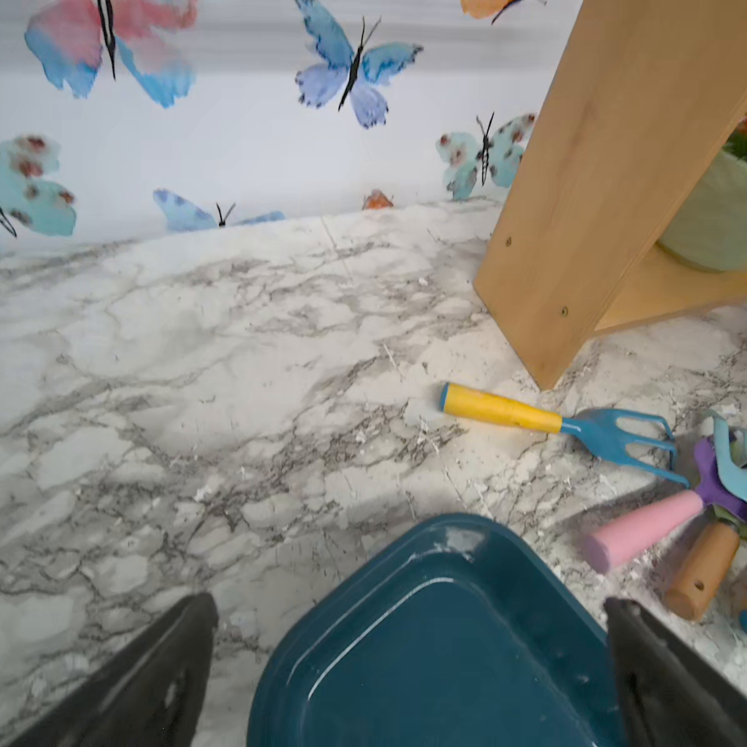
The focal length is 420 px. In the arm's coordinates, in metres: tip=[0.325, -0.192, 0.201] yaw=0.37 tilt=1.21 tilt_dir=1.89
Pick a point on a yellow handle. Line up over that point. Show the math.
Yellow handle: pixel (469, 403)
Spot straight below the gripper: (366, 717)
Gap right in the image ≈ 0.072 m
Gap up in the image ≈ 0.194 m
Image right, in the arm's axes = (cos(yaw), sin(yaw)) = (cos(0.37), sin(0.37)) = (0.932, 0.362)
Image up, in the arm's axes = (-sin(yaw), cos(yaw)) = (-0.362, 0.932)
Move = gap right × image right + gap up × image up = 0.072 × (0.932, 0.362) + 0.194 × (-0.362, 0.932) = (-0.003, 0.207) m
Target = tip + move = (0.325, -0.192) + (-0.003, 0.207) = (0.322, 0.015) m
Distance to move = √((-0.003)² + 0.207²) = 0.207 m
Already lined up (within 0.02 m)? 0.207 ≥ 0.02, so no
